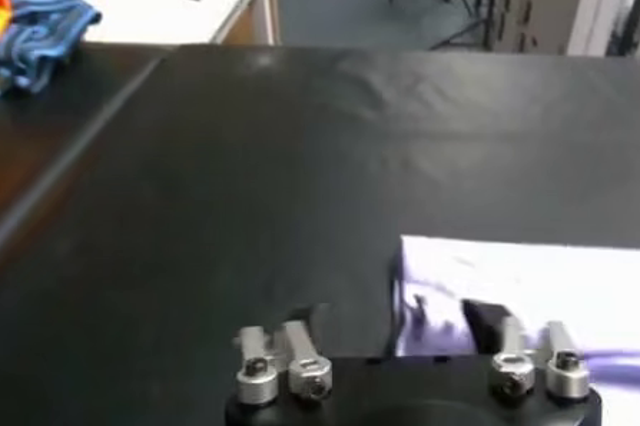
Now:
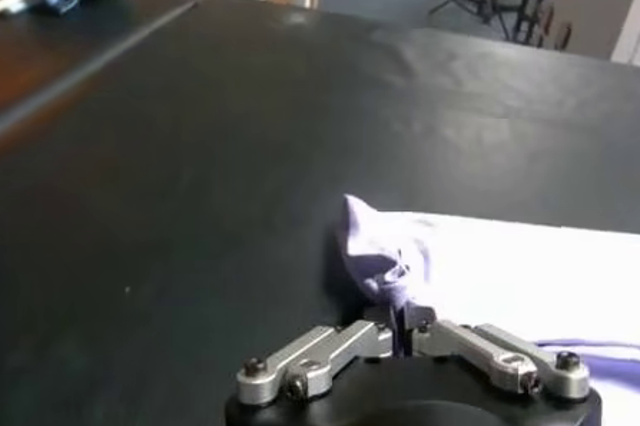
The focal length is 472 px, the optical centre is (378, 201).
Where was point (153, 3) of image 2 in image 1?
[121, 64]
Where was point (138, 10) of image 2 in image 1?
[108, 75]
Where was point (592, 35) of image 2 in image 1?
[551, 9]
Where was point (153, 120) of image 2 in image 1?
[146, 198]
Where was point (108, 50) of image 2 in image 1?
[87, 127]
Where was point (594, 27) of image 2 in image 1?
[553, 2]
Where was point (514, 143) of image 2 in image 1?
[487, 163]
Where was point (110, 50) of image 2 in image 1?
[90, 127]
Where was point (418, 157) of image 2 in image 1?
[399, 195]
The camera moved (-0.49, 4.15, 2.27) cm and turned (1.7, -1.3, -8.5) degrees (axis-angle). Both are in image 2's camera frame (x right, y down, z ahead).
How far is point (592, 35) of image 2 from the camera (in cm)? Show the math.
Match in image 1: (551, 9)
Lens distortion: small
Corrected for the turn = (551, 9) rotated by (-1.7, 1.3, 8.5) degrees = (587, 52)
Disparity in y = 52 - 35 = 17 px
Pixels from centre = 52 - 201 = -149 px
Depth = (focal length · move down - pixels from centre · move ahead) / disparity = (472 · 4.15 - (-149) · 2.27) / 17 = (1958.8 - (-338.23)) / 17 = 2297.03 / 17 = 135.1 cm
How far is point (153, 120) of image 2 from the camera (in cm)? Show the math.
Match in image 1: (146, 198)
Lens distortion: small
Corrected for the turn = (146, 198) rotated by (-1.7, 1.3, 8.5) degrees = (161, 179)
Disparity in y = 179 - 120 = 59 px
Pixels from centre = 179 - 201 = -22 px
Depth = (focal length · move down - pixels from centre · move ahead) / disparity = (472 · 4.15 - (-22) · 2.27) / 59 = (1958.8 - (-49.94)) / 59 = 2008.74 / 59 = 34.0 cm
